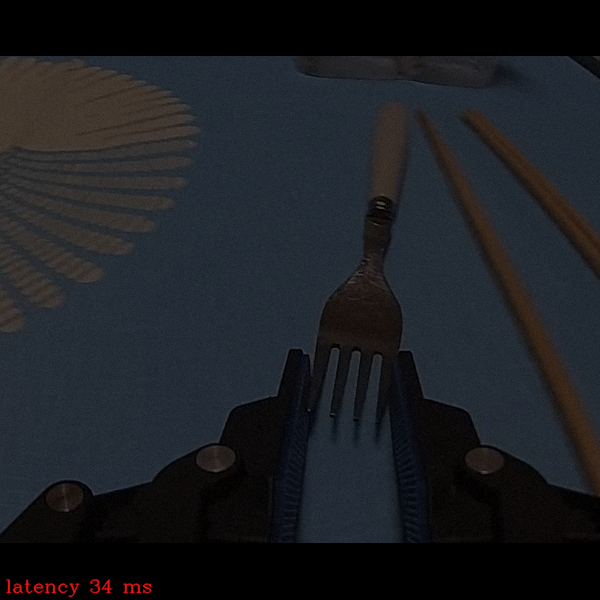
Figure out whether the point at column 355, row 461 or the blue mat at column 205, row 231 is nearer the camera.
point at column 355, row 461

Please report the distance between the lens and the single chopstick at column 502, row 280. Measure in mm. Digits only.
163

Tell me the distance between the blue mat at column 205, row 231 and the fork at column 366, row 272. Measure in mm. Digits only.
64

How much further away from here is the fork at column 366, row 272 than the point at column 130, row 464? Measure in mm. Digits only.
44

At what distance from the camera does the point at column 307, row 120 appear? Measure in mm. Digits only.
253

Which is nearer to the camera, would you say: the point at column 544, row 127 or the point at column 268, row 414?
point at column 268, row 414

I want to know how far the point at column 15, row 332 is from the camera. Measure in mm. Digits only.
141

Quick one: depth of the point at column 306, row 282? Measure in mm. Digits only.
168

